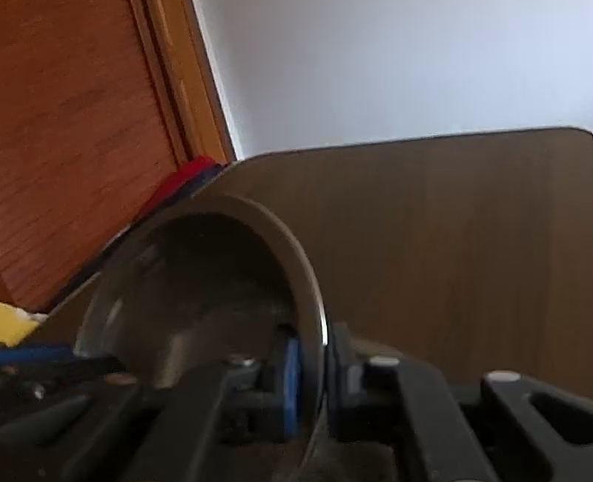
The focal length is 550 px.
How much further from the lens than the spot at pixel [235, 177] is the spot at pixel [67, 10]?
(A) 73 cm
(B) 15 cm
(C) 26 cm
(D) 43 cm
Answer: D
quick q: the spot at pixel [38, 32] farther from cam than the spot at pixel [113, 76]?
(A) No
(B) Yes
Answer: A
Taking depth into account, what's the distance between the spot at pixel [158, 81] and the spot at pixel [235, 177]?
(A) 54 cm
(B) 83 cm
(C) 126 cm
Answer: B
Find the distance between the spot at pixel [158, 81] and the camera.
(A) 134 cm
(B) 91 cm
Answer: A
